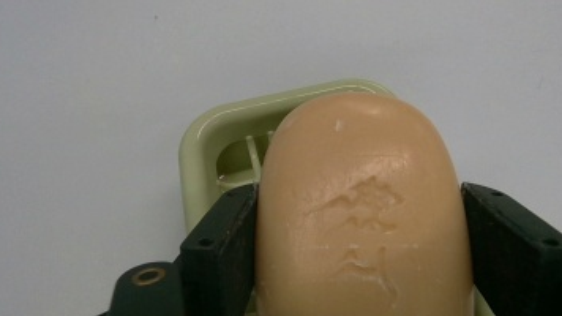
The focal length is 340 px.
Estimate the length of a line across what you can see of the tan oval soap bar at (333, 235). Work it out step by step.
Physical size ~ 5.2 cm
Endpoints: (258, 235), (466, 235)
Size in pixels = 466 - 258 = 208 px
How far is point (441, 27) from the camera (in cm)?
19.4
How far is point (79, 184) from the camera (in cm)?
15.1
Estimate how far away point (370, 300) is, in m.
0.073
